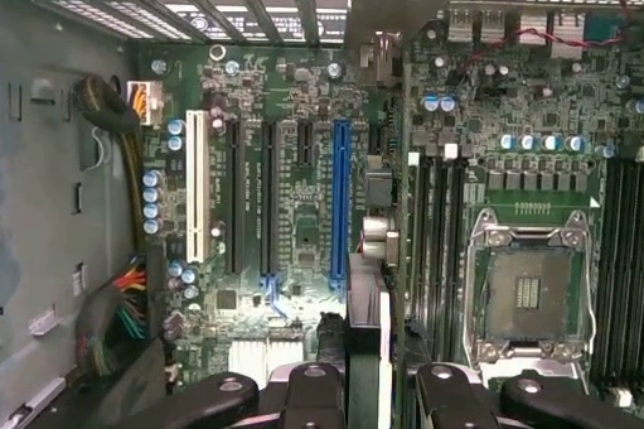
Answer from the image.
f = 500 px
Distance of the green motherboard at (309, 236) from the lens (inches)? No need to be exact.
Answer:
Looks like 12 in.
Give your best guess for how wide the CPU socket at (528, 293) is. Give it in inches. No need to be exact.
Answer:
About 3 in across.
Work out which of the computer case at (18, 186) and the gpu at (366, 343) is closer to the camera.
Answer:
The gpu, I think.
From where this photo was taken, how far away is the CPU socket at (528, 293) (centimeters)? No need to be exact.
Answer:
Depth: 30 cm.
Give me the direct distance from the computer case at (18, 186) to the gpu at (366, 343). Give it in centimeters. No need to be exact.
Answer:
Somewhere around 15 cm.
